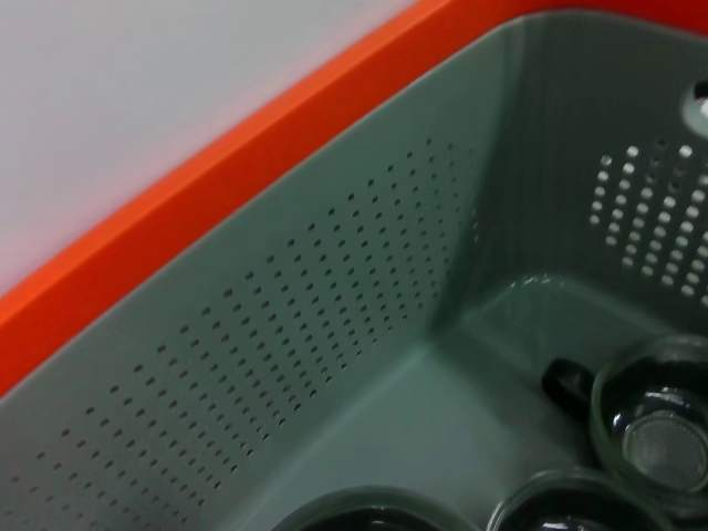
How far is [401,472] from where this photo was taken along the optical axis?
0.332m

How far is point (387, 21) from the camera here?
0.773 feet

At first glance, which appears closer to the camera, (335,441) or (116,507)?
(116,507)

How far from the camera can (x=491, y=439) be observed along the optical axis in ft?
1.092

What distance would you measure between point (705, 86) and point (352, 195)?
134 mm

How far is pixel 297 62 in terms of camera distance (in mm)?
220

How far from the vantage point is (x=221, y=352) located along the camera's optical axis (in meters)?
0.263

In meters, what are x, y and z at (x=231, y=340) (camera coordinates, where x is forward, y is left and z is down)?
(0.263, 0.045, 0.027)

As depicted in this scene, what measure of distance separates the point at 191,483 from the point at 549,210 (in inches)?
8.41

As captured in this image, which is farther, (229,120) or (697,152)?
(697,152)

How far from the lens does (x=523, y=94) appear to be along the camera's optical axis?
283 mm

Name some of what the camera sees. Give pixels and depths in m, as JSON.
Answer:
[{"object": "perforated wall", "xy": [333, 333], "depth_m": 0.309}]

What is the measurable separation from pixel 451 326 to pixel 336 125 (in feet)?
0.548

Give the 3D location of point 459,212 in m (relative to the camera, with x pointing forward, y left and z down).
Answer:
(0.319, -0.054, -0.027)

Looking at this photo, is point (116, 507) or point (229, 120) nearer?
point (229, 120)

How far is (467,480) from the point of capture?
1.061 ft

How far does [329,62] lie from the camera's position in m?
0.228

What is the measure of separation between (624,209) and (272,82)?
0.182m
